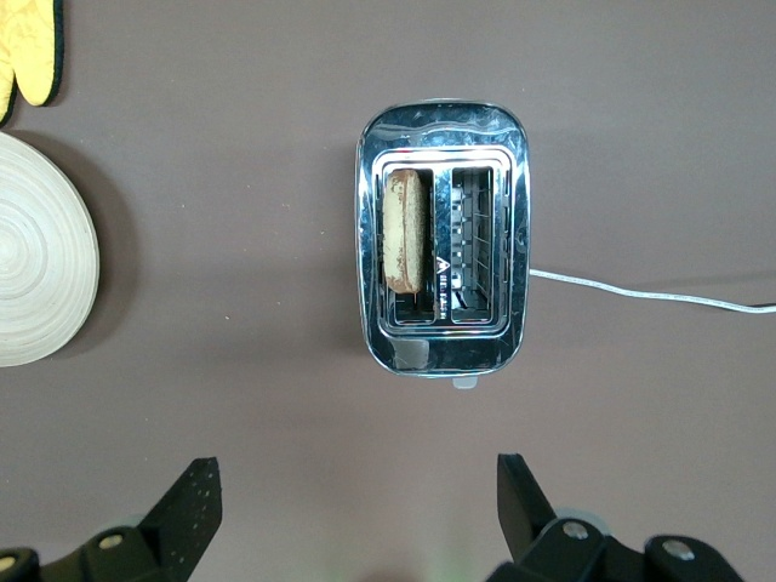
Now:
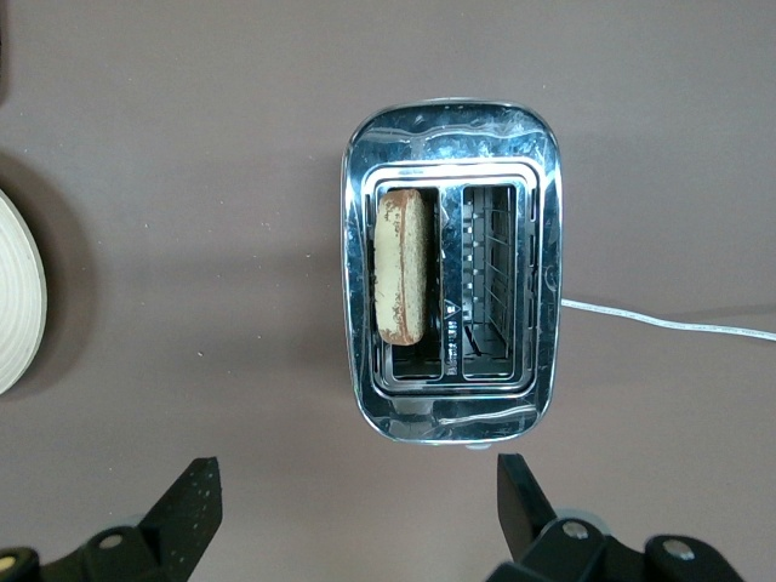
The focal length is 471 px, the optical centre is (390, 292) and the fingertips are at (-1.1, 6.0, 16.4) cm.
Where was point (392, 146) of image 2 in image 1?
[396, 140]
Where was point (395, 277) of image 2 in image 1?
[398, 234]
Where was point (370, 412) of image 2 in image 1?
[377, 350]
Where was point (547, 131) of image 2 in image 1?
[518, 125]
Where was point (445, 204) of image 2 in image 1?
[438, 181]
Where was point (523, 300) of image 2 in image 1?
[499, 258]
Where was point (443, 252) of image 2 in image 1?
[436, 220]
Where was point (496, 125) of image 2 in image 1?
[478, 120]
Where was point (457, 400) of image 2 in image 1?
[447, 340]
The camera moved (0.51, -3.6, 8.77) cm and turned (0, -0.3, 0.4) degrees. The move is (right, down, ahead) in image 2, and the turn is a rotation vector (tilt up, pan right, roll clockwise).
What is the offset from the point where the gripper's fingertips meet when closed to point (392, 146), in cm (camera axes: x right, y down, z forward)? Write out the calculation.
Match in image 1: (396, 140)
Lens distortion: small
Without the rotation = (396, 140) rotated by (0, 0.3, -0.4) degrees = (397, 140)
Parallax in y = 140 - 146 = -6 px, too small to triangulate
Depth ~ 31.3 cm
Right of the camera = (x - centre x) * depth / focal length = (392 - 390) * 31.3 / 471 = 0.1 cm
Down from the camera = (y - centre y) * depth / focal length = (146 - 292) * 31.3 / 471 = -9.7 cm
From the fingertips = (right, down, depth) - fingertips = (0.1, -9.7, 31.3) - (-1.1, 6.0, 16.4) = (1.2, -15.7, 14.9) cm
Between the fingers? no
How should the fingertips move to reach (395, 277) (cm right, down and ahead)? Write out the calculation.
Match in image 1: (398, 234)
Lens distortion: small
Without the rotation = (398, 234) rotated by (0, 0.3, -0.4) degrees = (400, 234)
Parallax in y = 234 - 277 = -43 px
Pixels from centre = 234 - 292 = -58 px
Depth = (focal length * move down - pixels from centre * move ahead) / parallax = (471 * (-3.6) - (-58) * 8.77) / (-43) = (-1695.6 - (-508.66)) / (-43) = -1186.94 / (-43) = 27.6 cm
Right of the camera = (x - centre x) * depth / focal length = (395 - 390) * 27.6 / 471 = 0.3 cm
Down from the camera = (y - centre y) * depth / focal length = (277 - 292) * 27.6 / 471 = -0.9 cm
From the fingertips = (right, down, depth) - fingertips = (0.3, -0.9, 27.6) - (-1.1, 6.0, 16.4) = (1.4, -6.9, 11.2) cm
Between the fingers? no
